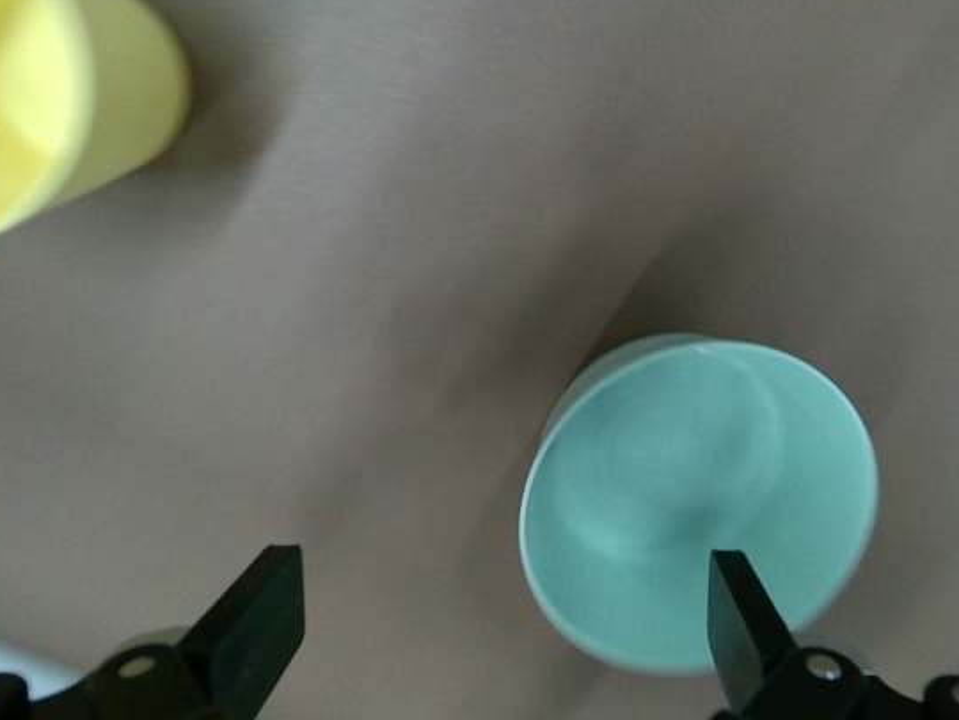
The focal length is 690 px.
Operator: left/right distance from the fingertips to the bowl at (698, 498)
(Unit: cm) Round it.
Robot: right: 6 cm
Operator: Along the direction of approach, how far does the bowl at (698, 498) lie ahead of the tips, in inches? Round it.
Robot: ~4 in
